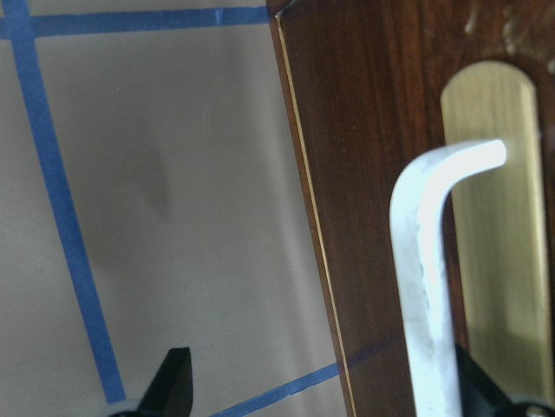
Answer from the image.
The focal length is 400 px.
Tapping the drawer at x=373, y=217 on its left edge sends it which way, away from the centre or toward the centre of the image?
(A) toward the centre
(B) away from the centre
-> (B) away from the centre
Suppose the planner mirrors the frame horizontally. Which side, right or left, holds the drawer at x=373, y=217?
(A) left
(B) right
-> (A) left
